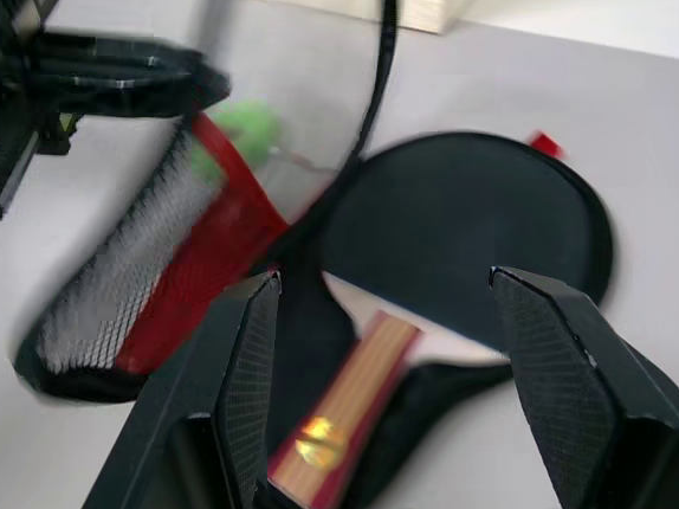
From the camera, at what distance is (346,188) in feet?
1.057

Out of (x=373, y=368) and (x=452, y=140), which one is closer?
(x=373, y=368)

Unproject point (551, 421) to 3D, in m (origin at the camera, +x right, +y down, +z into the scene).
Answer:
(0.036, 0.028, 0.079)

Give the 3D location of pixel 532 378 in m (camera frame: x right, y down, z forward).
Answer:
(0.036, 0.023, 0.087)

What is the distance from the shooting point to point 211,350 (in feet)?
0.235

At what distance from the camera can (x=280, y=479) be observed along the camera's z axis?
0.215 metres

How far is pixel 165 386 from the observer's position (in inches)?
2.64

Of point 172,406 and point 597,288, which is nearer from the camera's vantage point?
point 172,406

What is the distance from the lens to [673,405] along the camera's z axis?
0.209 feet

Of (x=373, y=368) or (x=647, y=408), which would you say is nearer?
(x=647, y=408)

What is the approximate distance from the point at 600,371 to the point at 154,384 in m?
0.065

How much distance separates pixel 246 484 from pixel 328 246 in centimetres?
23.1

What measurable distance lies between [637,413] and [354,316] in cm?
21.0

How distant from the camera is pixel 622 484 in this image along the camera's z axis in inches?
2.57

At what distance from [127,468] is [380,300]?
222mm

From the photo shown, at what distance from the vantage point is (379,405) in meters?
0.234

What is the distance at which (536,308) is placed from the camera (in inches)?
3.37
